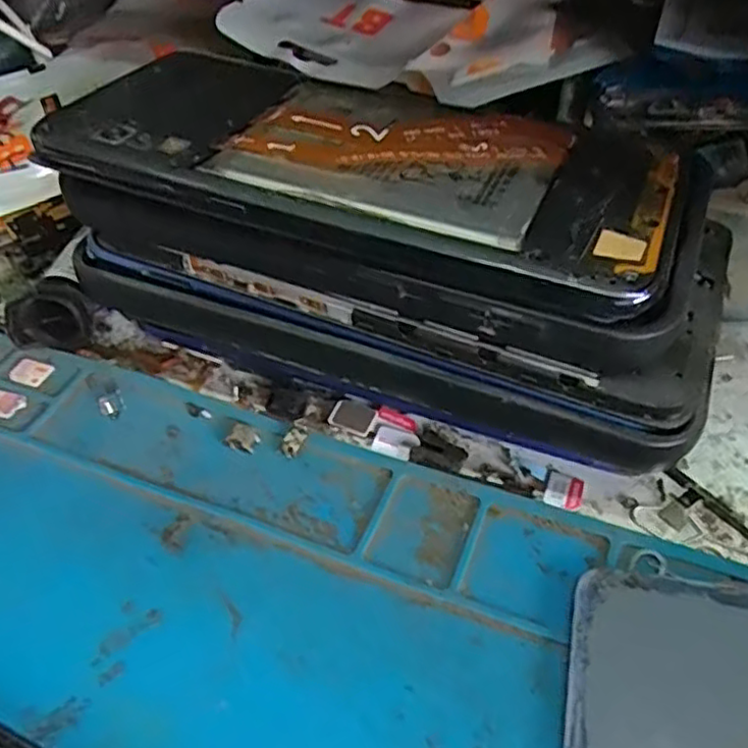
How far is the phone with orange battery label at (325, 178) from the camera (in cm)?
16.7
